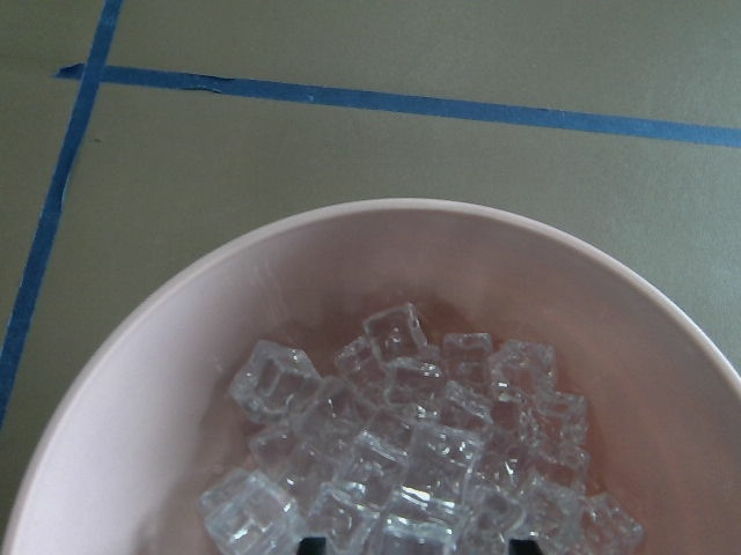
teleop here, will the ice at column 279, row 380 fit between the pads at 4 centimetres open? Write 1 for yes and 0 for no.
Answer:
1
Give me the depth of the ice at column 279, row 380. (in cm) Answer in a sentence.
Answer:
Along the camera's viewing axis, the ice at column 279, row 380 is 20.0 centimetres out.
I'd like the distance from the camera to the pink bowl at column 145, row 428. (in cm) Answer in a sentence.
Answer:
The distance between the lens and the pink bowl at column 145, row 428 is 17.1 centimetres.
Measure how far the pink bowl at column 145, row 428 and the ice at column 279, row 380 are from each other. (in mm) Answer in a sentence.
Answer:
Measured in 3D, the distance from the pink bowl at column 145, row 428 to the ice at column 279, row 380 is 49 millimetres.
